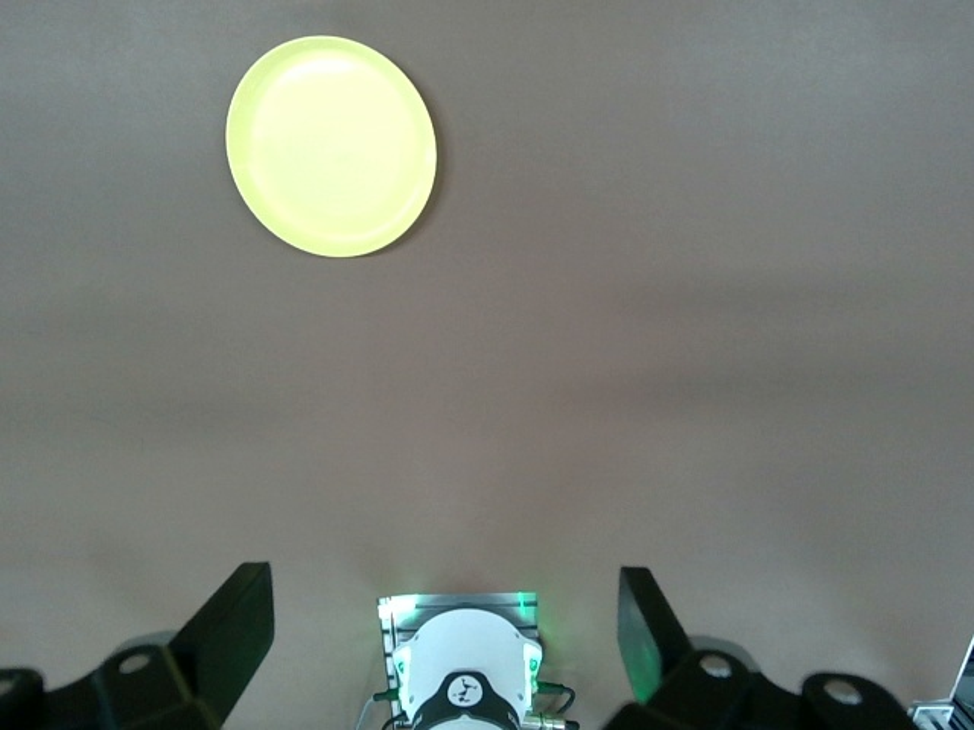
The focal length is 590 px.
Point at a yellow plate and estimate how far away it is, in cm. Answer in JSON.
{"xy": [329, 125], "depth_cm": 52.5}
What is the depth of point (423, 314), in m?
0.592
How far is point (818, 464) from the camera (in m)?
0.663
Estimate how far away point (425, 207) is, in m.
0.555
